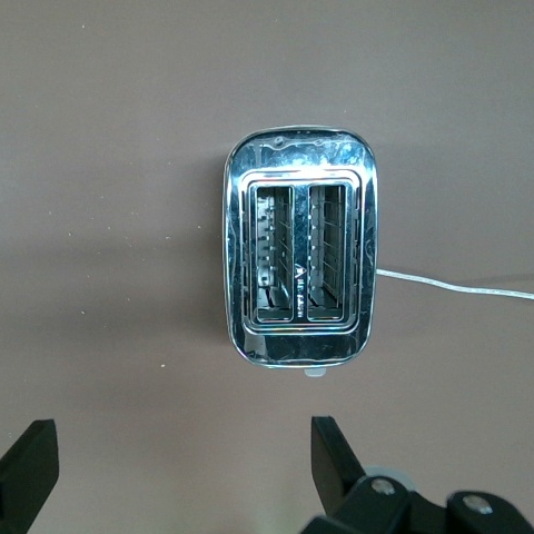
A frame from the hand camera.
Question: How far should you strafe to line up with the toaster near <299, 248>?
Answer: 10.3 centimetres right

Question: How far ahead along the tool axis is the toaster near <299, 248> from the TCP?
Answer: 28.6 centimetres

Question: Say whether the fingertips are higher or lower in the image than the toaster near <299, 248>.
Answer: lower

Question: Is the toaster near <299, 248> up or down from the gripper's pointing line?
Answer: up

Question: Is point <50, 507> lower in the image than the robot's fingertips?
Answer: yes

